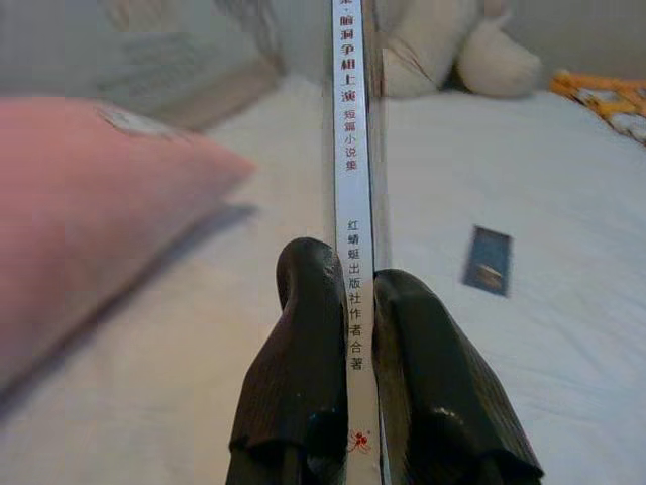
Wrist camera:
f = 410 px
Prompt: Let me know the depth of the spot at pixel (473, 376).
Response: About 6.5 cm from the camera.

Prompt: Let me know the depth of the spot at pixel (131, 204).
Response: About 33.0 cm from the camera.

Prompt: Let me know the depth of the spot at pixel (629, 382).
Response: About 29.7 cm from the camera.

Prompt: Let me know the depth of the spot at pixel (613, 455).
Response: About 25.4 cm from the camera.

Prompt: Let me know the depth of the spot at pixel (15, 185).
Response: About 27.8 cm from the camera.

